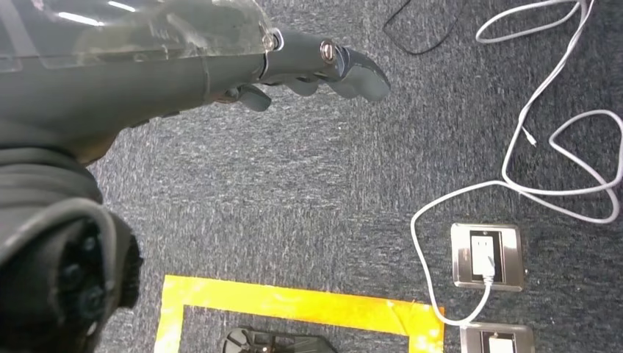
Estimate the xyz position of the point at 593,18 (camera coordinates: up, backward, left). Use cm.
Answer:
(33.0, -67.1, -60.2)

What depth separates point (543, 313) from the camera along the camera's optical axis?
57.9 cm

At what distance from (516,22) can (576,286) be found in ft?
1.85

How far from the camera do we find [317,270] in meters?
0.70

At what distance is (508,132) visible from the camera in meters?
0.66

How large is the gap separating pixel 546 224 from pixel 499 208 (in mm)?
87

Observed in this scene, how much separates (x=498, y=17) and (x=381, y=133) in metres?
0.38

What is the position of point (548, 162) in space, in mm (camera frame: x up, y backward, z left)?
(23, -631, -476)

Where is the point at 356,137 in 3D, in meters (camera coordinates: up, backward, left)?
(0.083, -0.736, -0.104)

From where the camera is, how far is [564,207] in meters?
0.61

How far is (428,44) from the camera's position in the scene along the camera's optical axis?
2.441 ft

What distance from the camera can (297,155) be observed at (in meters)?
0.77

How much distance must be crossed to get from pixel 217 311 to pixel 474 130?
0.71 meters

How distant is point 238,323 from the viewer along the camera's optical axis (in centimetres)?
72.6

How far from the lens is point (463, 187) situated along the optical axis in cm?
65.8

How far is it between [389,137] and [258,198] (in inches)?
13.37

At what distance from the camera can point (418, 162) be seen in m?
0.69

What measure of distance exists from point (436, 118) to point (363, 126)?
16.1cm
